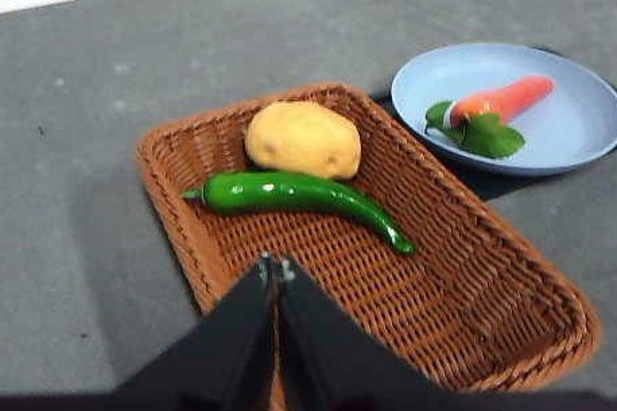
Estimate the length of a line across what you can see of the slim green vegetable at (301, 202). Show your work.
Real size ≈ 14.0 cm
Opposite edges: (206, 181), (394, 223)
Size in pixels = √((394 − 206)² + (223 − 181)²) = 193 px
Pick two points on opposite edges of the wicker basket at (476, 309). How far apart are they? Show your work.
Real size ≈ 30.0 cm
Opposite edges: (138, 154), (581, 294)
Size in pixels = √((581 − 138)² + (294 − 154)²) = 465 px
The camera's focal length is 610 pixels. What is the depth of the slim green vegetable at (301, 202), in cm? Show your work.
Distance from the camera = focal length × real size / size in pixels = 610 × 14.0 / 193 = 44.2 cm
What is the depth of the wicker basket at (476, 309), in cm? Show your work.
Distance from the camera = focal length × real size / size in pixels = 610 × 30.0 / 465 = 39.4 cm
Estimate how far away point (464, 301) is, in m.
0.39
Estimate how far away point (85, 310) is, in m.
0.41
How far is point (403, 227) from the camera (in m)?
0.44
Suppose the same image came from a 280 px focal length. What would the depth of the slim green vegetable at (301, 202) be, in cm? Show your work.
Distance from the camera = focal length × real size / size in pixels = 280 × 14.0 / 193 = 20.3 cm
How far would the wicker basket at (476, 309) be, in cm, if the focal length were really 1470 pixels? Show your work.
Distance from the camera = focal length × real size / size in pixels = 1470 × 30.0 / 465 = 94.8 cm
